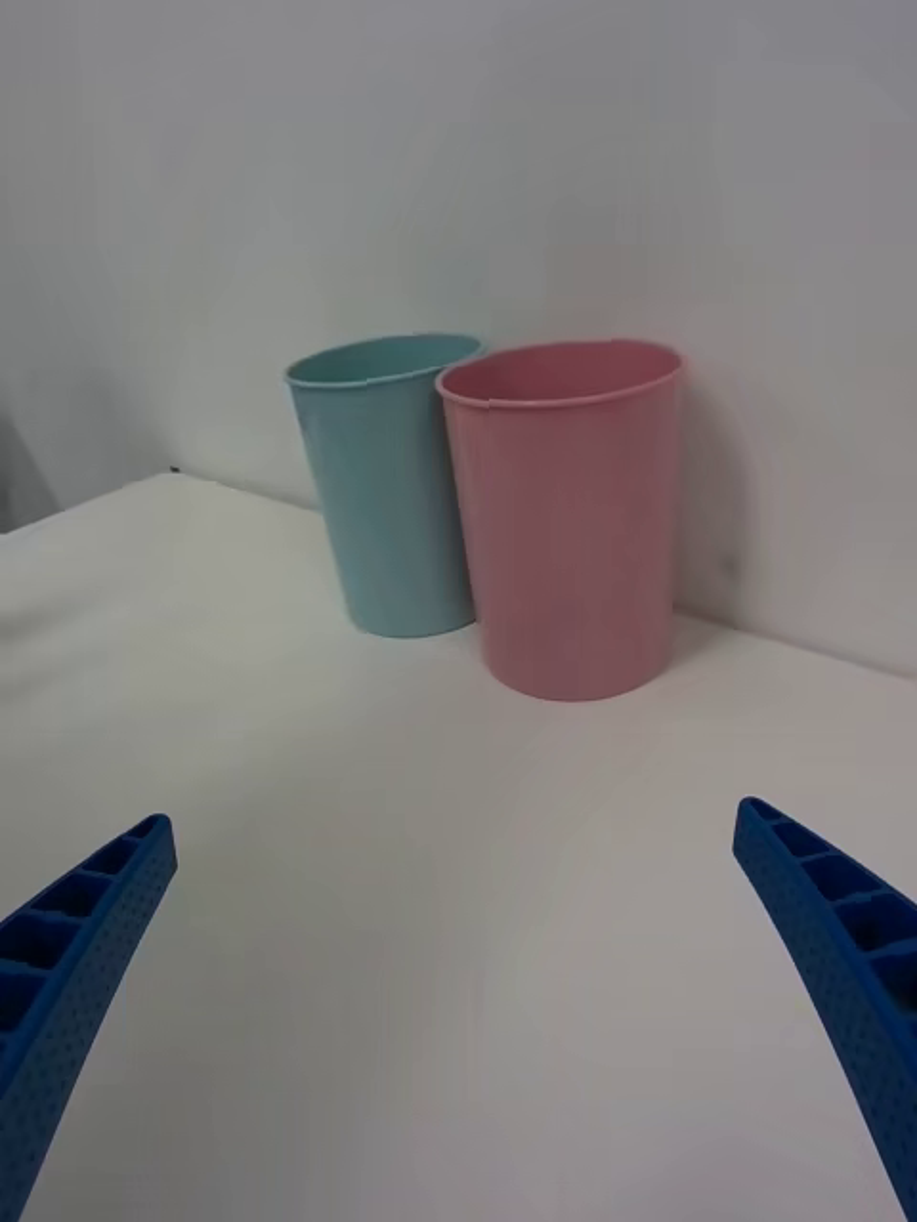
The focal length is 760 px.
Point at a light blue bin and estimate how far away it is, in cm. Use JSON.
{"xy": [392, 499], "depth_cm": 58.1}
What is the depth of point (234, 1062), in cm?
34.9
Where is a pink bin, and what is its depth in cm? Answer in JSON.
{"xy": [568, 526], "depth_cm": 47.6}
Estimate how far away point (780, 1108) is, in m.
0.304
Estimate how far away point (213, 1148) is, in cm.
31.9
